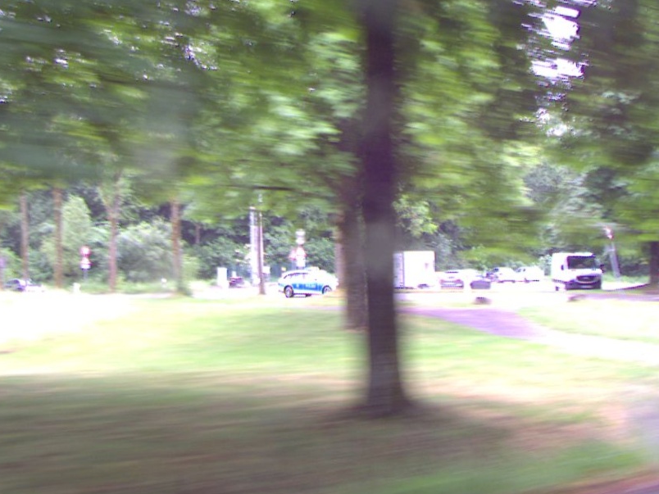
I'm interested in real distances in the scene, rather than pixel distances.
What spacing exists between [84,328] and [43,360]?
23.0 feet

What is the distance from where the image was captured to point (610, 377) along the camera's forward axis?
11701 mm

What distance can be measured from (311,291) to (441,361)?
26.5 meters

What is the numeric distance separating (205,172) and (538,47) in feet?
15.8

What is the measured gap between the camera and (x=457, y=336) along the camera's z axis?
17.8 m

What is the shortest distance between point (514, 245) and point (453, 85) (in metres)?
2.47

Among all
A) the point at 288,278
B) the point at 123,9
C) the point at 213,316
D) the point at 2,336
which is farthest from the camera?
the point at 288,278

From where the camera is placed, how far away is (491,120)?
10.0 metres

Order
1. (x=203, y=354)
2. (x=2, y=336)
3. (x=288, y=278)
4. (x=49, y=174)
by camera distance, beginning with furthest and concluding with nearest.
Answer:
1. (x=288, y=278)
2. (x=2, y=336)
3. (x=203, y=354)
4. (x=49, y=174)

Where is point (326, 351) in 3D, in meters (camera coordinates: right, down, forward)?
(-0.09, 1.92, 15.68)

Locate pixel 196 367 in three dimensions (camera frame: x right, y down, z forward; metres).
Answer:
(-2.13, 1.83, 12.70)

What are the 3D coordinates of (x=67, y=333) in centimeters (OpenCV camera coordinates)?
(-704, 225, 2118)

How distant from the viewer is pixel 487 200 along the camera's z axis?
10.5 meters

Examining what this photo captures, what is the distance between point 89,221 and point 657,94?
68790 millimetres

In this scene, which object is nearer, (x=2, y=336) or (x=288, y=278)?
(x=2, y=336)

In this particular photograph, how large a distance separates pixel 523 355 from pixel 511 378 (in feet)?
8.55

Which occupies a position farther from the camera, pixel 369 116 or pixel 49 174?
pixel 369 116

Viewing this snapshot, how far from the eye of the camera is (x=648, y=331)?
1741 centimetres

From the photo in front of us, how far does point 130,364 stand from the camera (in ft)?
46.1

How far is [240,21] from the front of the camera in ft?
19.9

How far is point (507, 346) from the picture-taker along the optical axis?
15726mm

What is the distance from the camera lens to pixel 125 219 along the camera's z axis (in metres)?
78.3

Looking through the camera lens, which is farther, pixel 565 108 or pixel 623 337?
pixel 623 337
